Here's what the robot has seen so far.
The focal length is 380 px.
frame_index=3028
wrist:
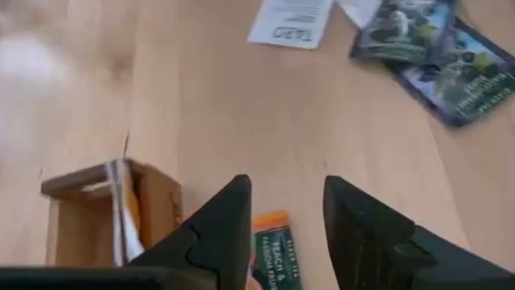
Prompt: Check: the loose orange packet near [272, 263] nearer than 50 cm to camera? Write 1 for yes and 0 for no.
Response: 1

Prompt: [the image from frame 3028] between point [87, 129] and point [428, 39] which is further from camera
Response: Point [87, 129].

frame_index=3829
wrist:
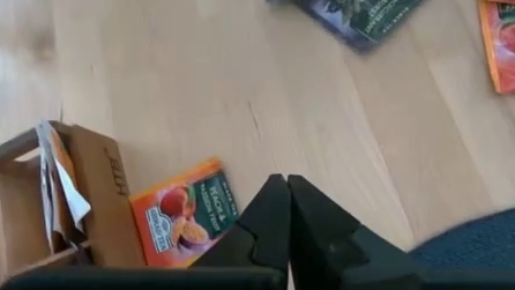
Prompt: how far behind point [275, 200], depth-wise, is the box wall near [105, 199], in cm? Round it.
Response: 16 cm.

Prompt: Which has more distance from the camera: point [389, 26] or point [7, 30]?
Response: Point [7, 30].

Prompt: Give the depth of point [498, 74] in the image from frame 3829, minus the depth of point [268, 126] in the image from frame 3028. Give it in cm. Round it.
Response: -6 cm.

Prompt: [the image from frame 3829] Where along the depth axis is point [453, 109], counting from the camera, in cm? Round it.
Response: 24 cm.

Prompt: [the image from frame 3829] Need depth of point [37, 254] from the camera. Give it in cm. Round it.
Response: 26 cm.

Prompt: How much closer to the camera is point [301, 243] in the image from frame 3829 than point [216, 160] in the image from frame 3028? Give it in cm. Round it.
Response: 21 cm.

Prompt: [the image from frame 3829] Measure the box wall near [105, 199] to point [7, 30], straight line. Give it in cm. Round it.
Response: 24 cm.

